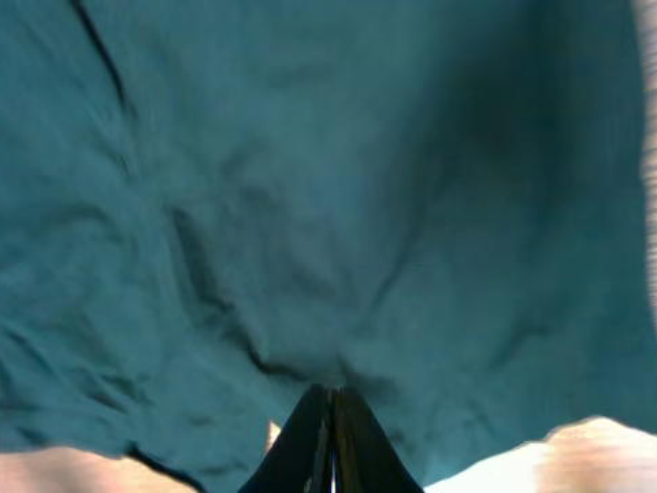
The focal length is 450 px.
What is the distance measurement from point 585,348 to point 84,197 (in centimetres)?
33.8

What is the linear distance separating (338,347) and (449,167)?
5.76 inches

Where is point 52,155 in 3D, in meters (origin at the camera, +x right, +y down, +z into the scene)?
(-0.184, -0.061, 0.295)

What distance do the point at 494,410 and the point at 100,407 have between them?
1.129ft

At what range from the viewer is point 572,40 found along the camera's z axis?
0.195 meters

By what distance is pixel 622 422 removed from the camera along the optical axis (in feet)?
0.924

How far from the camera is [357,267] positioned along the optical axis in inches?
10.90

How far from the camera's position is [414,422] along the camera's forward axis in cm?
32.4

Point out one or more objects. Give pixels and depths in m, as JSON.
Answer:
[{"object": "shorts", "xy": [307, 178], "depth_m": 0.258}]

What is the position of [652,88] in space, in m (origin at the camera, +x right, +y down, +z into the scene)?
(0.145, -0.071, 0.196)

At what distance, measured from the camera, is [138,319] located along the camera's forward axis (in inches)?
13.62

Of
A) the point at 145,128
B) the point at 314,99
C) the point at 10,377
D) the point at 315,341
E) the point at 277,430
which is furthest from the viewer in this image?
the point at 10,377

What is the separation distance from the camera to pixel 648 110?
20.0cm

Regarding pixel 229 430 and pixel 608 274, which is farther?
pixel 229 430

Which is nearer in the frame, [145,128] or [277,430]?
[145,128]

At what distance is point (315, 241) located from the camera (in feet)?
0.906

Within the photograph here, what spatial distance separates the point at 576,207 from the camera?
0.745ft

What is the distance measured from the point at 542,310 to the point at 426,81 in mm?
147
